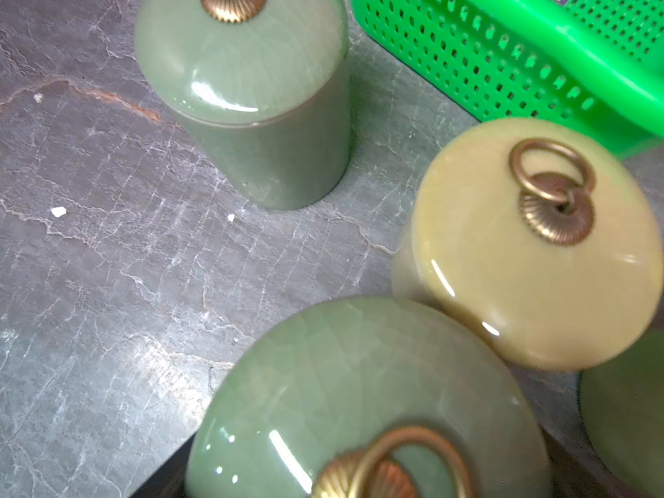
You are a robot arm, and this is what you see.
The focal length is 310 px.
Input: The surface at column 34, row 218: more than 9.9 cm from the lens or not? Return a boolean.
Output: true
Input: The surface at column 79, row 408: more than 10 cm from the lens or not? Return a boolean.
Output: true
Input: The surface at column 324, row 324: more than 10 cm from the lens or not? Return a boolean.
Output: false
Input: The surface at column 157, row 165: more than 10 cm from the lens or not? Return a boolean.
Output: true
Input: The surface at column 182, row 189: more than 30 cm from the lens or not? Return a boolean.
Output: false
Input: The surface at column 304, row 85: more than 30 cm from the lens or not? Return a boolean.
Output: false
